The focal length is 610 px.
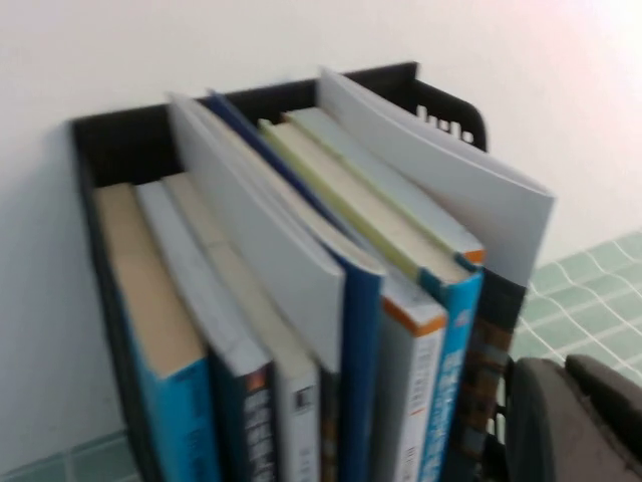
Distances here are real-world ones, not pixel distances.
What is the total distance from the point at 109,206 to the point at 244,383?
0.579ft

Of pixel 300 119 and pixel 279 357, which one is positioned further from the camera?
pixel 300 119

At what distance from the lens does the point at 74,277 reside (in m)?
0.447

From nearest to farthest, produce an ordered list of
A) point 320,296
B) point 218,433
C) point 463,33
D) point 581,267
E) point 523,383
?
1. point 523,383
2. point 320,296
3. point 218,433
4. point 463,33
5. point 581,267

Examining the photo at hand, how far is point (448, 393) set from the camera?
27.2 centimetres

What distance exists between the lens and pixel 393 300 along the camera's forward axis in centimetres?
23.8

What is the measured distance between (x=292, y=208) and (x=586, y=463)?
17.9 cm

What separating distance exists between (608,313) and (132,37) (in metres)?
0.550

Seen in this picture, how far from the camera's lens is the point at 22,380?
469mm

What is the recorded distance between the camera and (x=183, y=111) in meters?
0.352

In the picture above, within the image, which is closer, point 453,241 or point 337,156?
point 453,241

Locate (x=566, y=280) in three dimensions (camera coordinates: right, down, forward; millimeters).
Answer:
(283, 39, 714)

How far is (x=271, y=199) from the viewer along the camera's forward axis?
0.254 meters

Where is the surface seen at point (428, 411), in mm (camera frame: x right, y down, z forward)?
(46, 72, 268)

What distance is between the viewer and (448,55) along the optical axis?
51.0 cm

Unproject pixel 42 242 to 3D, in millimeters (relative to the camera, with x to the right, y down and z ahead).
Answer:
(-193, -3, 423)

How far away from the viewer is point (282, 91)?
0.449m

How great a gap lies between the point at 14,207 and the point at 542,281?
21.85 inches

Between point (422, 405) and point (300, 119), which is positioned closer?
point (422, 405)

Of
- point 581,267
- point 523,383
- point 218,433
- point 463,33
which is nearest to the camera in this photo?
point 523,383

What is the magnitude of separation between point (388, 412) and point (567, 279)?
0.524 meters

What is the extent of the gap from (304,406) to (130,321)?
0.094 meters

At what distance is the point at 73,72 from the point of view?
38.3 centimetres
